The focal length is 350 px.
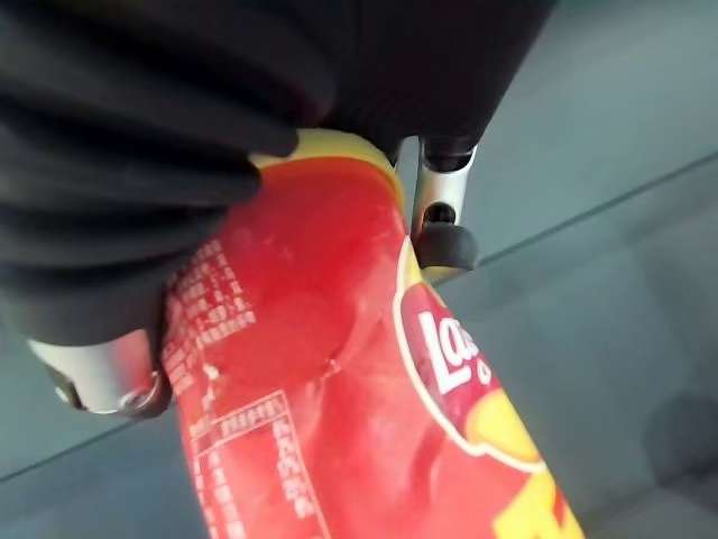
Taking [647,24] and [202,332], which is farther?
[647,24]

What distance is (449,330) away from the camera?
0.071 m

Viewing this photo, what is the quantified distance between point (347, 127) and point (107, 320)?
62mm

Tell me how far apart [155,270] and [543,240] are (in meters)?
0.297

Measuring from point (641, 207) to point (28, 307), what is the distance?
14.61 inches

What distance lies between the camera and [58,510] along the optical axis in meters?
0.305

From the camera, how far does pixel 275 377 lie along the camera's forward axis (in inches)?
2.68

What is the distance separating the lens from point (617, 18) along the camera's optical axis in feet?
0.943

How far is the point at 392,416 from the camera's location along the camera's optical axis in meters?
0.064

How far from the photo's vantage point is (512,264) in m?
0.285

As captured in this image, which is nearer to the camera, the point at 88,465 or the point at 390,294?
the point at 390,294

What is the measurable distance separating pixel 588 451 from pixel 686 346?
11.1 cm

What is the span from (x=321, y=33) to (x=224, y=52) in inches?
0.58

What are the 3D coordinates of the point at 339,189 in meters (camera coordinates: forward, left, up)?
(0.074, 0.000, 0.021)

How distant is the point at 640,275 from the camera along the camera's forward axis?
277 mm

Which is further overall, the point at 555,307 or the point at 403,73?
the point at 555,307

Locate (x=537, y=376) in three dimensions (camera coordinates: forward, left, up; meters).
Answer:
(0.278, -0.155, -0.070)

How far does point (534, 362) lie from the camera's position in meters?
0.279

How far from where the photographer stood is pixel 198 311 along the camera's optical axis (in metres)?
0.075

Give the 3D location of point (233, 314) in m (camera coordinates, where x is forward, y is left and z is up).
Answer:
(0.072, 0.022, -0.006)

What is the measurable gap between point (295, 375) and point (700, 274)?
35.7cm
